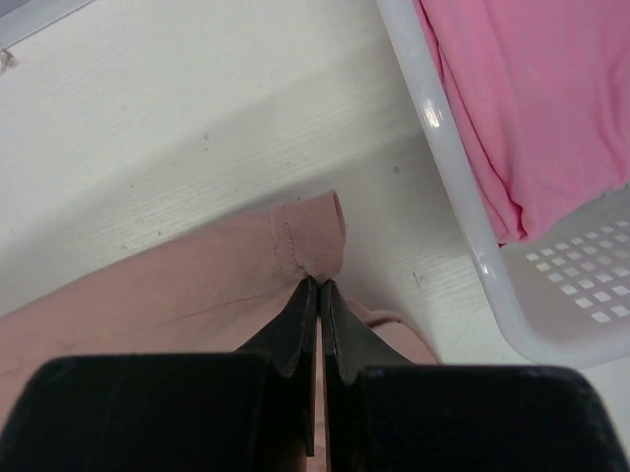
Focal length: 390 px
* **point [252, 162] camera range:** 29 centimeters
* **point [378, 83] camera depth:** 27 centimeters
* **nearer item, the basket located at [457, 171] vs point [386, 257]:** the basket located at [457, 171]
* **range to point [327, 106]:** 27 centimeters
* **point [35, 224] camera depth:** 31 centimeters
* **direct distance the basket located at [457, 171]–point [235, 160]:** 17 centimeters
